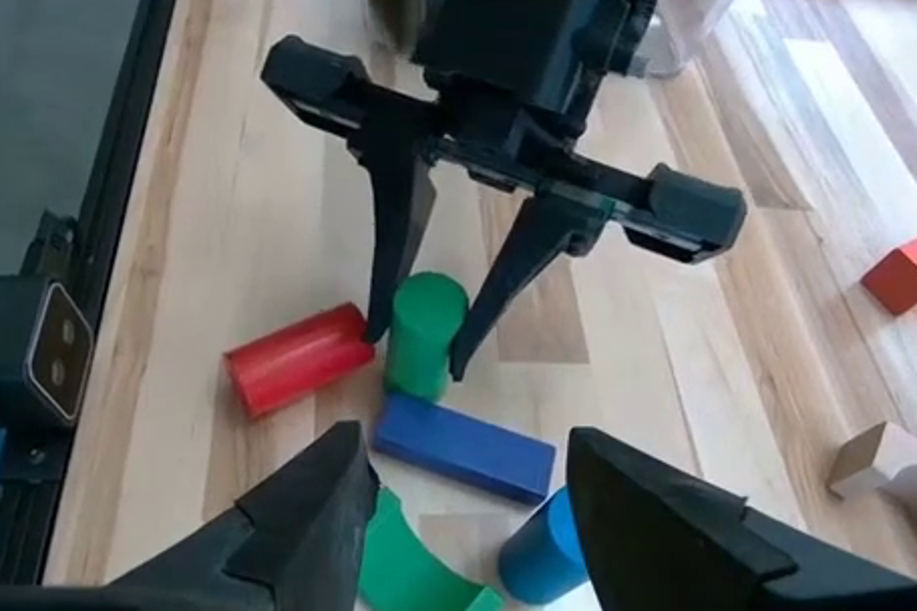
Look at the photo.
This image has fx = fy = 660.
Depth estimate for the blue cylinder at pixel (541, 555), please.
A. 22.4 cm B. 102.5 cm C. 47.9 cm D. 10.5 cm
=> A.
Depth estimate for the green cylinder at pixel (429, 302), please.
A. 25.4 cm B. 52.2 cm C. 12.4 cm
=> A.
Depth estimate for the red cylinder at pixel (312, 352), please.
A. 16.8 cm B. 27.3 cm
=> B.
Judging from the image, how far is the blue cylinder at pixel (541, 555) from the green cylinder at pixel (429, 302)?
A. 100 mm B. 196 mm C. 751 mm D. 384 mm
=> A.
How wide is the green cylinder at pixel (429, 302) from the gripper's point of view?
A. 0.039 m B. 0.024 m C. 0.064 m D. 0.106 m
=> B.
